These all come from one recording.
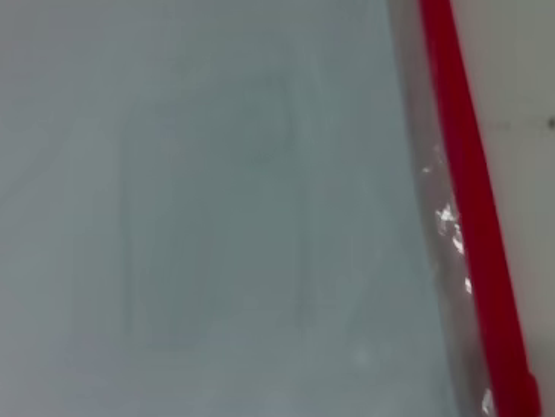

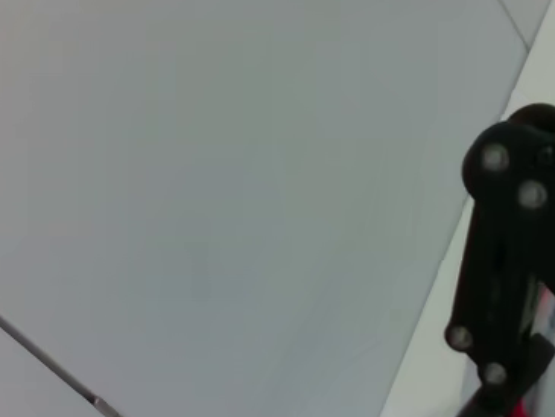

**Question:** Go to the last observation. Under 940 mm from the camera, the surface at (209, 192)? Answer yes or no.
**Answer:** Yes

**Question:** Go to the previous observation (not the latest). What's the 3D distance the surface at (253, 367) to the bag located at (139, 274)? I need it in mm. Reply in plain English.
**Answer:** The 3D distance between the surface at (253, 367) and the bag located at (139, 274) comes to 50 mm.

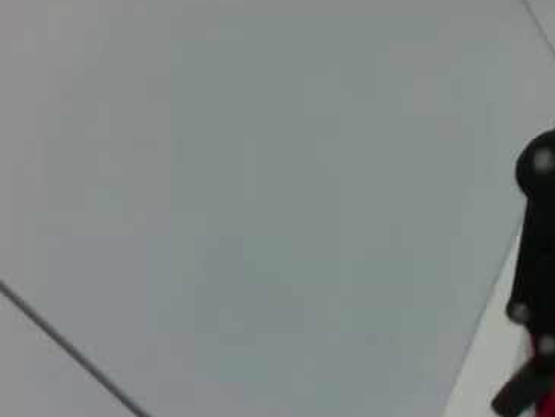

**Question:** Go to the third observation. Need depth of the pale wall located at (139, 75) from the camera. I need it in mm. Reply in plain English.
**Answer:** The depth of the pale wall located at (139, 75) is 391 mm.

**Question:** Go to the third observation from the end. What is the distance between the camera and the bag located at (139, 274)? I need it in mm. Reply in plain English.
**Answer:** Seen from the camera, the bag located at (139, 274) lies at a depth of 295 mm.

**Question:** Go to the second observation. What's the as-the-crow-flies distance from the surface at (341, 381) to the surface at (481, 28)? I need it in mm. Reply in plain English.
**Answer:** In the real scene, the surface at (341, 381) and the surface at (481, 28) are separated by 256 mm, point to point.

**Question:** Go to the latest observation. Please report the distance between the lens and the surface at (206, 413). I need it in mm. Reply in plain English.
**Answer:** Seen from the camera, the surface at (206, 413) lies at a depth of 402 mm.

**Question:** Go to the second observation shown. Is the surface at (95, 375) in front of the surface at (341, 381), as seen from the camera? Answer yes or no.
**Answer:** Yes

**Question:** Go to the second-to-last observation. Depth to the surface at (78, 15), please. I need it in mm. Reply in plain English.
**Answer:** In camera coordinates, the surface at (78, 15) has a depth of 374 mm.

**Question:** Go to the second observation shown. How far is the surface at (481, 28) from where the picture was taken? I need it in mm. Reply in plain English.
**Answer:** Seen from the camera, the surface at (481, 28) lies at a depth of 600 mm.

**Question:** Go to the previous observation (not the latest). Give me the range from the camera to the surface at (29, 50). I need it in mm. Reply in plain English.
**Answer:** The surface at (29, 50) appears at a camera distance of 356 mm.

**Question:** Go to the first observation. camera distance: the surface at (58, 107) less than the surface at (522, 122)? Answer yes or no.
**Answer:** No

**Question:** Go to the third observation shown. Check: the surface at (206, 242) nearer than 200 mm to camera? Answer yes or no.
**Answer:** No

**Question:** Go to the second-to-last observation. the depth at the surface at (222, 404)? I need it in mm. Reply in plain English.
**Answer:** The z-distance from the camera to the surface at (222, 404) is 417 mm.

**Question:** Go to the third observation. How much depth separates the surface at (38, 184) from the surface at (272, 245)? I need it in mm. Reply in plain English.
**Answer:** Along the optical axis, the surface at (272, 245) is offset behind the surface at (38, 184) by 85 mm.

